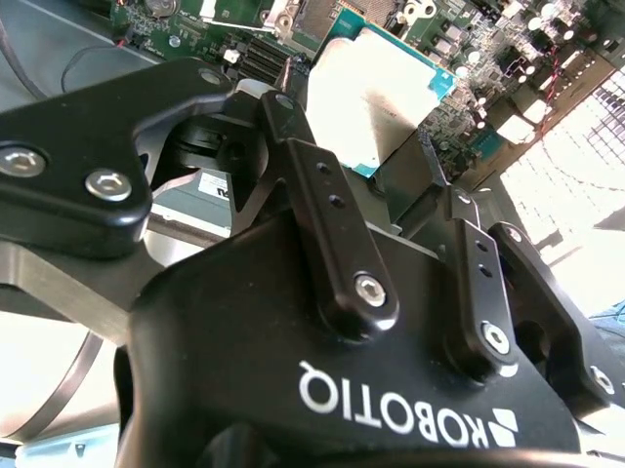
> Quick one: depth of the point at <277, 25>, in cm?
about 26.3 cm
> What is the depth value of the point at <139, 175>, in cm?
about 6.4 cm
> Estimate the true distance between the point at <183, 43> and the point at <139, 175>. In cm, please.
about 25.8 cm
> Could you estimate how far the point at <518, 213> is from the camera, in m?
about 0.282 m
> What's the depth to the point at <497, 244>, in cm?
about 11.0 cm
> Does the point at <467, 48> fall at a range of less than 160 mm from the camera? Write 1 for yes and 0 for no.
0
